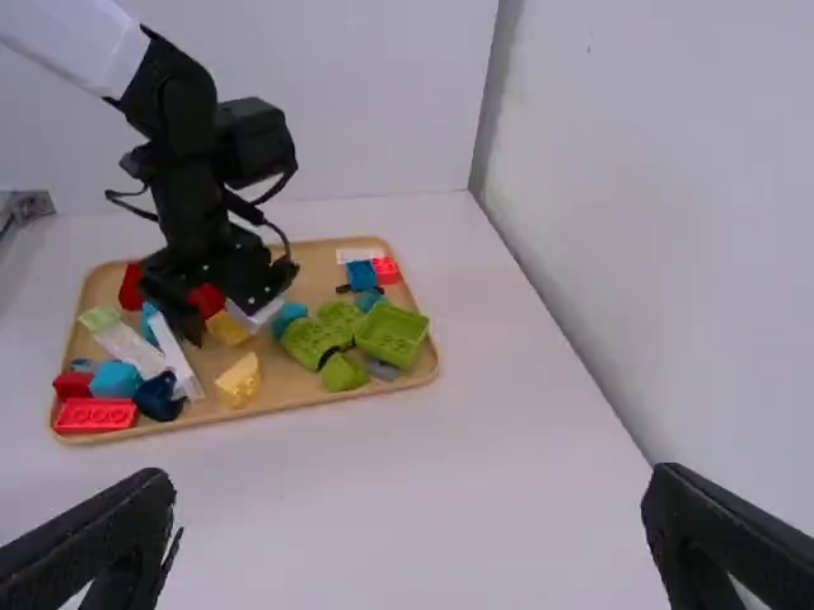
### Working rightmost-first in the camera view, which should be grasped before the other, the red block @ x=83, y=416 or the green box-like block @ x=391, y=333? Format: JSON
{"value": "the green box-like block"}

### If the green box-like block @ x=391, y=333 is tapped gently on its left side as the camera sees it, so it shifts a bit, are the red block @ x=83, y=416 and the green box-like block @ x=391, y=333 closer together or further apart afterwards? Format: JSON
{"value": "further apart"}

